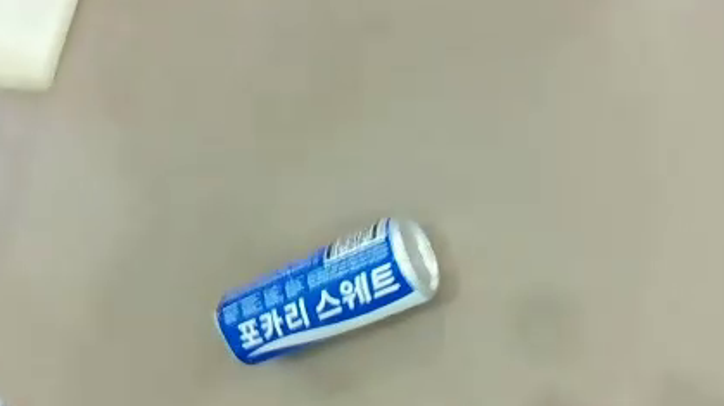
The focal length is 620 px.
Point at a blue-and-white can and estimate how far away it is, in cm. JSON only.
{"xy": [374, 273], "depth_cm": 33.1}
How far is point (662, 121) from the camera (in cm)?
30.1
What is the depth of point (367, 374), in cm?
38.0
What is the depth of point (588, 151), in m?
0.324
